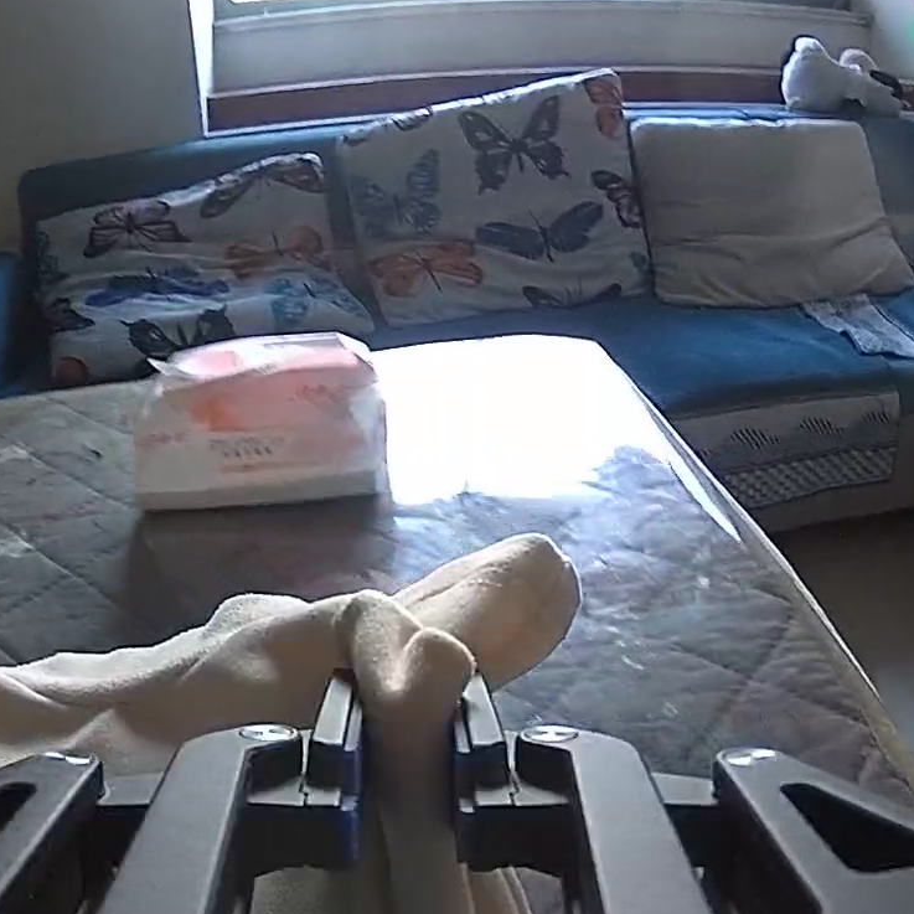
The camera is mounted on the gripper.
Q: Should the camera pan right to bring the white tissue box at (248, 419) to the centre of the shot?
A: No.
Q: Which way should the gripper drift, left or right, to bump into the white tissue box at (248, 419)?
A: Left.
